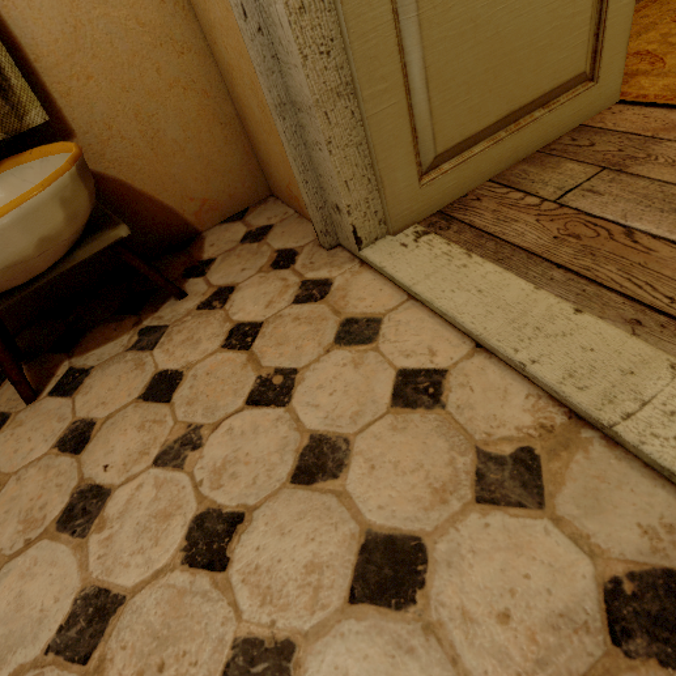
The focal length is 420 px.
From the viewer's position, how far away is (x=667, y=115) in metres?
1.52

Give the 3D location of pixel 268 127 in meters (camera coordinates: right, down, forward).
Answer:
(-0.25, -0.77, 1.55)

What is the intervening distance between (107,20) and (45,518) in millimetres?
1588

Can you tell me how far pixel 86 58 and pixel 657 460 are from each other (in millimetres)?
2003

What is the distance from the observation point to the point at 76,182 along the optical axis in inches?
47.5

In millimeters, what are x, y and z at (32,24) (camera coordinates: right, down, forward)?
(-982, -1008, 1369)

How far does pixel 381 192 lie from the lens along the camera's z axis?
4.37ft

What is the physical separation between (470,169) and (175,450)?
129 centimetres

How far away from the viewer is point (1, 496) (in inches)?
45.8

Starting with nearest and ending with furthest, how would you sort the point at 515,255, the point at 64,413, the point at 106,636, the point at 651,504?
the point at 651,504 < the point at 106,636 < the point at 515,255 < the point at 64,413

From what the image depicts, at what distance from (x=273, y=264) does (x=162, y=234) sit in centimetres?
65

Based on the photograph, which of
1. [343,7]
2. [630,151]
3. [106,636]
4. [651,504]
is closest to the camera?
[651,504]

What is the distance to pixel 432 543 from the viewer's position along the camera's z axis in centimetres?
76

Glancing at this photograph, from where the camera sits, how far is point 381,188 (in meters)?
1.32

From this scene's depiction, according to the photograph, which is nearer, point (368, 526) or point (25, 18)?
point (368, 526)

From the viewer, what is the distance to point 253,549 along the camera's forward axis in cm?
85

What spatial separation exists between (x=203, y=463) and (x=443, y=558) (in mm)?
608

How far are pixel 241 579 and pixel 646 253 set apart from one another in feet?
4.13

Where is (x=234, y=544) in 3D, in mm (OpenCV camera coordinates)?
(-215, 431, 873)

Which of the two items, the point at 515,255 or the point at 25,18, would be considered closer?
the point at 515,255

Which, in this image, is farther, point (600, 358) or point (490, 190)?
point (490, 190)

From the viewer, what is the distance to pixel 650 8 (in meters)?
2.27

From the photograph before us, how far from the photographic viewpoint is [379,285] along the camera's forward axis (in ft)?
4.34
